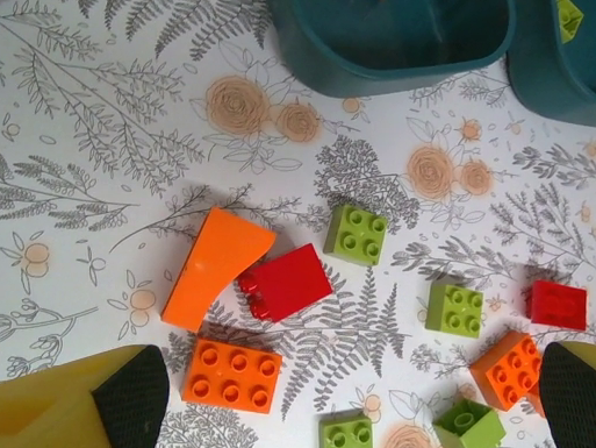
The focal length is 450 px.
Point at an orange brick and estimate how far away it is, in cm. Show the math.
Location: (230, 377)
Endpoints: (190, 369), (274, 386)
Apparent span = √((274 - 190)² + (386 - 369)²) = 86 px
Real span ≈ 4.7 cm
Depth = focal length × real span / apparent span = 450 × 4.7 / 86 = 24.6 cm
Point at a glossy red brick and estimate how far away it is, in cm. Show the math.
Location: (282, 285)
Endpoints: (249, 302), (322, 267)
Apparent span = √((322 - 249)² + (302 - 267)²) = 81 px
Real span ≈ 4.7 cm
Depth = focal length × real span / apparent span = 450 × 4.7 / 81 = 26.1 cm
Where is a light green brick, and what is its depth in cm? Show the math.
Location: (454, 307)
Endpoints: (428, 306), (480, 314)
Apparent span = √((480 - 428)² + (314 - 306)²) = 53 px
Real span ≈ 3.6 cm
Depth = focal length × real span / apparent span = 450 × 3.6 / 53 = 30.6 cm
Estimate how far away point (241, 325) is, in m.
0.267
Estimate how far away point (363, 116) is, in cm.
32.5
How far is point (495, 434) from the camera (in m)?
0.286
